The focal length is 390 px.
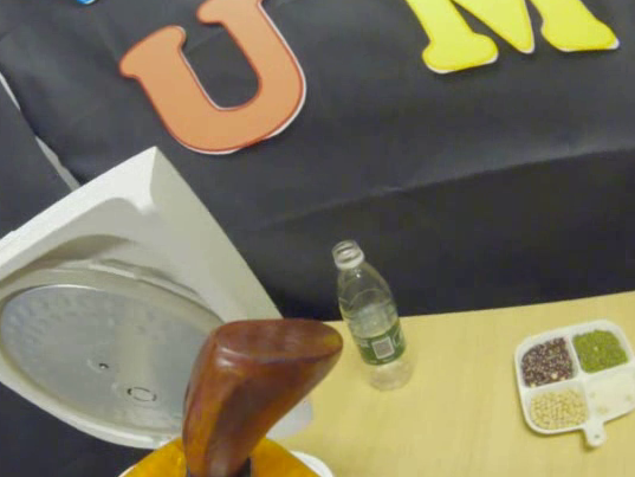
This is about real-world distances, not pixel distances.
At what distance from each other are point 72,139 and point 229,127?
35.5 cm

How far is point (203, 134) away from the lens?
2.021 feet

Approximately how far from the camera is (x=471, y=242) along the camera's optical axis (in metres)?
0.580

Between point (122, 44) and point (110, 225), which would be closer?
point (110, 225)

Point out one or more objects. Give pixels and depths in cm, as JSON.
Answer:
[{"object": "bottle", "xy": [371, 314], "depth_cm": 41.8}]

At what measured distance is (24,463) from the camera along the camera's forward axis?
637mm

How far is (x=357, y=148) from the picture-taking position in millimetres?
578

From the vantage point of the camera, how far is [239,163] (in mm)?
632

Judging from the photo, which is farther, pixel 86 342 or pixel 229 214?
pixel 229 214

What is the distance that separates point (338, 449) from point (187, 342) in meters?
0.336

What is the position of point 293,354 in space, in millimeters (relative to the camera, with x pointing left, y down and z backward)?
(4, 28, -78)

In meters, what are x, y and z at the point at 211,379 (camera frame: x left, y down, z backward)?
(0.024, 0.037, -0.079)

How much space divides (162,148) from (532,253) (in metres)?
0.675

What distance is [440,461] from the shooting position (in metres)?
0.338

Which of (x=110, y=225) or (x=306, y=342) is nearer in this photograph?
(x=306, y=342)

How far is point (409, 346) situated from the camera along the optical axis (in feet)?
1.767

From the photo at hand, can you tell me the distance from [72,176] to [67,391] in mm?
657

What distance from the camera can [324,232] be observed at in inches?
25.52
